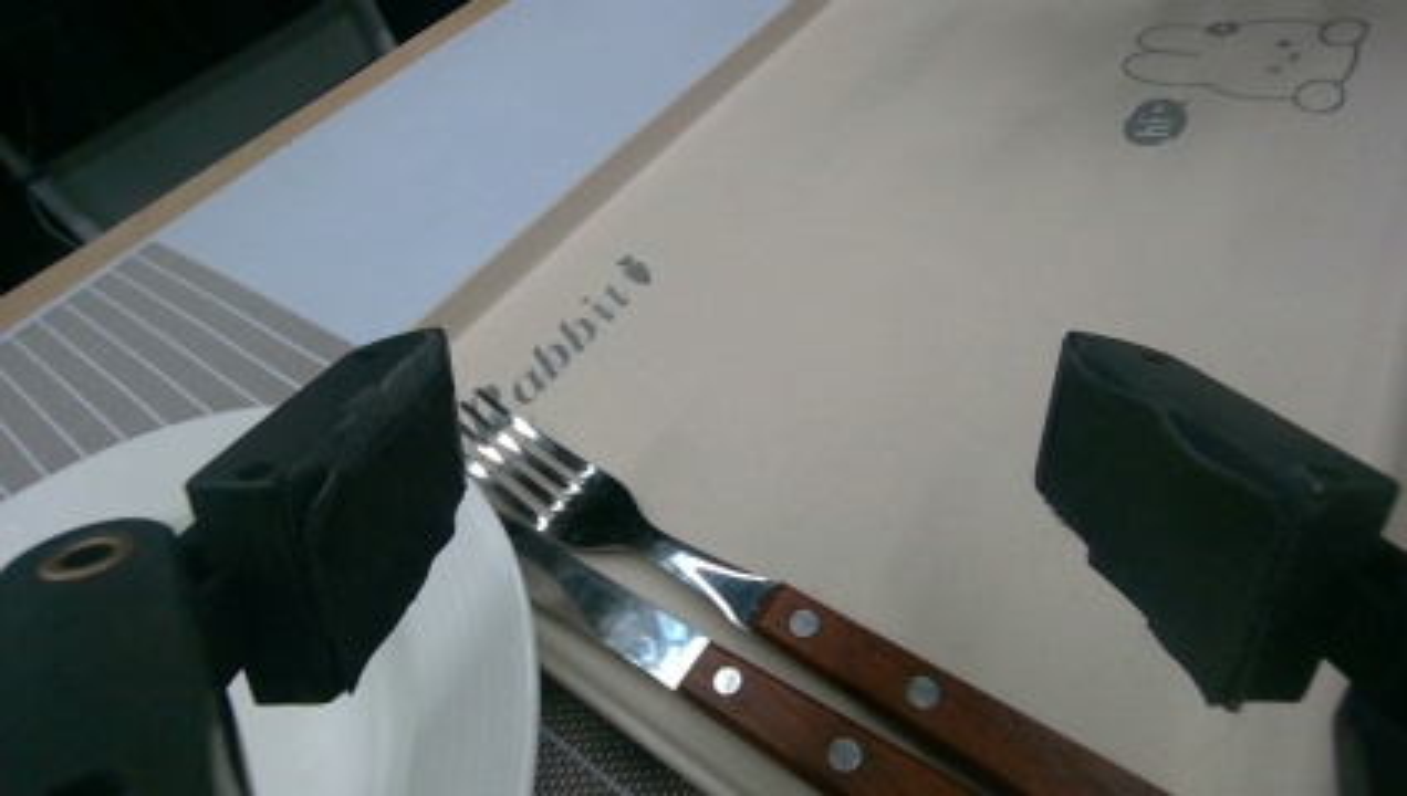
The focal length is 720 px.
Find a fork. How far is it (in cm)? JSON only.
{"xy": [549, 489], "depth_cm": 19.9}
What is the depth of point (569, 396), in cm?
22.4
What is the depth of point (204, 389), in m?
0.273
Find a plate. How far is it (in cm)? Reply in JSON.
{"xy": [433, 731], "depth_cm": 13.6}
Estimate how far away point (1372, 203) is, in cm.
20.6
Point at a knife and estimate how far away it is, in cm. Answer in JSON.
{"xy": [824, 747], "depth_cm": 13.4}
